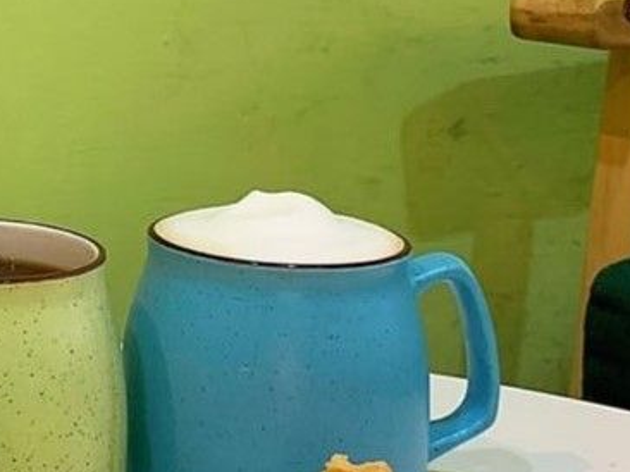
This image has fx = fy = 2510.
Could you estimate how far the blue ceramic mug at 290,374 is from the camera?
71.1cm
